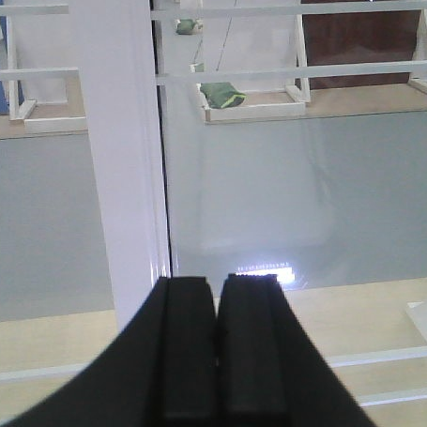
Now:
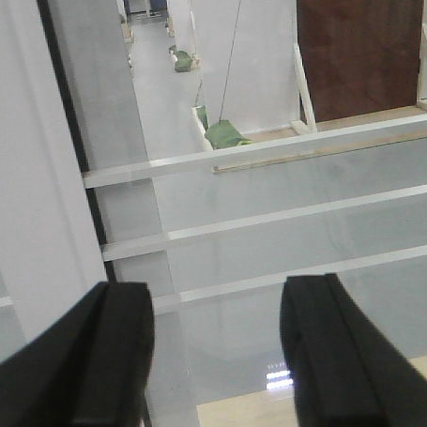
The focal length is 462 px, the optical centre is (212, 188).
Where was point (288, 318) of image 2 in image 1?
on the gripper
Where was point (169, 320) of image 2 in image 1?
[162, 93]
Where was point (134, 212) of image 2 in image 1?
out of view
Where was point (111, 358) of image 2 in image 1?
on the gripper
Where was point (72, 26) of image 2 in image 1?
out of view
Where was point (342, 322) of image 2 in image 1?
on the gripper
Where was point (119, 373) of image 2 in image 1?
on the gripper
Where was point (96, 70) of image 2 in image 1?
out of view
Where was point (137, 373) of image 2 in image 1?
on the gripper
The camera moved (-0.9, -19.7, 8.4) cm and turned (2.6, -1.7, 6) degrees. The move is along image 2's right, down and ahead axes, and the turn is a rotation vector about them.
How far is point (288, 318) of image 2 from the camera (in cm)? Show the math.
In image 1: it moves with the camera, so can't triangulate
Depth by eye ≈ 10.3 cm
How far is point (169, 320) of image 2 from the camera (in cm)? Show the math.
In image 1: (162, 93)
Lens distortion: small
Without the rotation = (162, 93) rotated by (-2.6, 1.7, -6) degrees = (168, 120)
Disparity in y = 120 - 320 = -200 px
Pixels from centre = 120 - 188 = -68 px
Depth = (focal length × move down - pixels from centre × move ahead) / disparity = (462 × (-19.7) - (-68) × 8.4) / (-200) = (-9101.4 - (-571.2)) / (-200) = -8530.2 / (-200) = 42.7 cm
